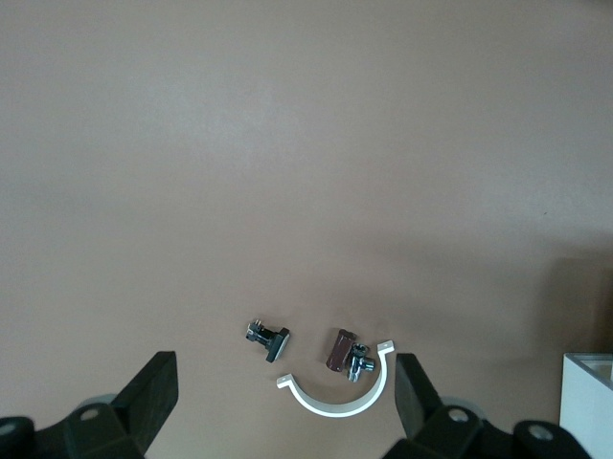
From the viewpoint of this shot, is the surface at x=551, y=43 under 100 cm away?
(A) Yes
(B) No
(A)
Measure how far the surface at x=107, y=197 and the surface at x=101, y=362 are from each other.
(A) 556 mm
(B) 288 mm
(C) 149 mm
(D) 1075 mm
(B)
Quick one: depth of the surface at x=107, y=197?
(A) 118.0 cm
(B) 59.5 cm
(B)
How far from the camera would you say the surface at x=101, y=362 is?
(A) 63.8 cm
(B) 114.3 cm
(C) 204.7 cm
(A)
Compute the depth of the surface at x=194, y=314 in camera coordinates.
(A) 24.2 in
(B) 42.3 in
(A)
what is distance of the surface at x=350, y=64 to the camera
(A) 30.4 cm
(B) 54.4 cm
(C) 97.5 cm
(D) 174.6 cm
(B)
